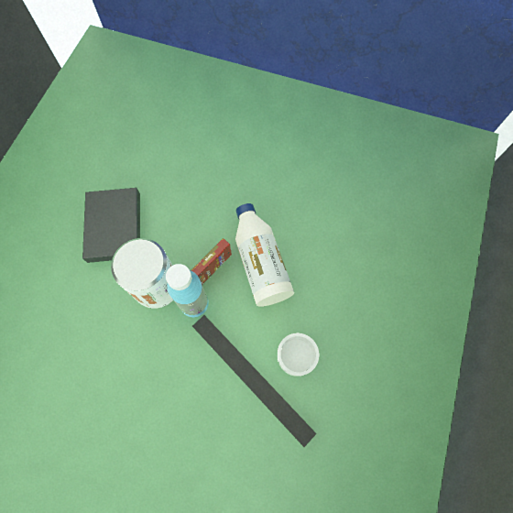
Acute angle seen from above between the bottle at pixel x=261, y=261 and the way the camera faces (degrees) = 18
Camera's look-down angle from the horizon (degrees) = 70
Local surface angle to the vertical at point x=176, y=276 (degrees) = 90
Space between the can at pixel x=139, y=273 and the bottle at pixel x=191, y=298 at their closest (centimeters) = 0.7
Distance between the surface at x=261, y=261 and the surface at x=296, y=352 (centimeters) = 14.4
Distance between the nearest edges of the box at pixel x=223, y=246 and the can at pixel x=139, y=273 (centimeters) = 2.1
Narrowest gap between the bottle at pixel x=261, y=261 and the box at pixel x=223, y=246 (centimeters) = 1.1
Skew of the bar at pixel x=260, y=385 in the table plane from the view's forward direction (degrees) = 45
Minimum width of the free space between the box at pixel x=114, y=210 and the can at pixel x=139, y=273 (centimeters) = 1.9
